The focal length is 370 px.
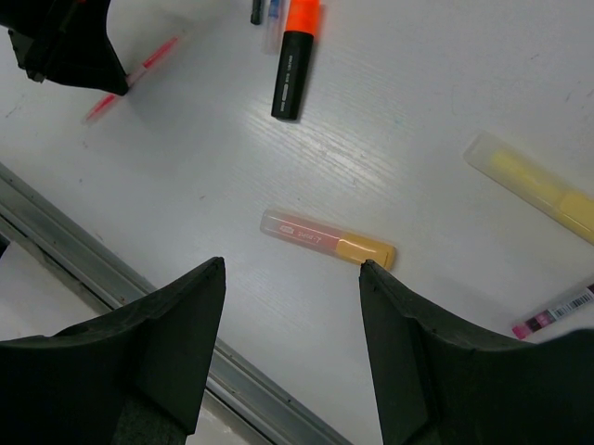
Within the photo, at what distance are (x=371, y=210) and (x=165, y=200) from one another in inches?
8.20

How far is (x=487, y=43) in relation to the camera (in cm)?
27.6

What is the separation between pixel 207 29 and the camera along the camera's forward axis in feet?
1.16

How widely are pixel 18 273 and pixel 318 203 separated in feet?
1.25

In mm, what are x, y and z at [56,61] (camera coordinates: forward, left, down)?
(296, 205, -130)

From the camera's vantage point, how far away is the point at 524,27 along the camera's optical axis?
268 millimetres

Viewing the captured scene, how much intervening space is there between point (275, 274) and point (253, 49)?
0.21 m

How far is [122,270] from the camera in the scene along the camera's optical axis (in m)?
0.39

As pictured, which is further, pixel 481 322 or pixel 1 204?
pixel 1 204

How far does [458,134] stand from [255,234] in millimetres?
192

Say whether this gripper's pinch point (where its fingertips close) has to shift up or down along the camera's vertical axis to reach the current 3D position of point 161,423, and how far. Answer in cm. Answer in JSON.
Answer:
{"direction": "down", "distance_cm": 2.9}

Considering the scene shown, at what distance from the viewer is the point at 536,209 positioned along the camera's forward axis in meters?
0.27

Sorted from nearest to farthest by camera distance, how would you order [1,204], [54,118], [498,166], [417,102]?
[498,166] → [417,102] → [54,118] → [1,204]

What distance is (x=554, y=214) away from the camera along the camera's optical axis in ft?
0.84

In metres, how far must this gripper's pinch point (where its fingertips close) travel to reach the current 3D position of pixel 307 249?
0.17

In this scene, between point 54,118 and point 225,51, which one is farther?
point 54,118

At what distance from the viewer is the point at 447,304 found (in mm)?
288

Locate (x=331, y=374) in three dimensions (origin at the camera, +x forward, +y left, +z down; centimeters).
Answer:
(31.8, -2.3, 13.5)

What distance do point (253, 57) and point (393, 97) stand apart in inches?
5.38

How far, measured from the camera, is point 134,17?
379mm

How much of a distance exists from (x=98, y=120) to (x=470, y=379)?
1.465 ft

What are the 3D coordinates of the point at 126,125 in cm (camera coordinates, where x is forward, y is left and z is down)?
(38.5, 19.0, -10.0)

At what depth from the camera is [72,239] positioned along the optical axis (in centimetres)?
41.2

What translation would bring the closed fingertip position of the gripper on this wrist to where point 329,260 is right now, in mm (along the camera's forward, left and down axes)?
(168, -27, 17)

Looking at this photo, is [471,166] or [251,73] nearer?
[471,166]

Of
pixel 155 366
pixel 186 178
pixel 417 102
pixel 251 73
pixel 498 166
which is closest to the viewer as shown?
pixel 155 366

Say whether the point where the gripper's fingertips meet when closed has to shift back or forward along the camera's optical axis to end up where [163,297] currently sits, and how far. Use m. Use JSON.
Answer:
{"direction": "back", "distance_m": 0.049}
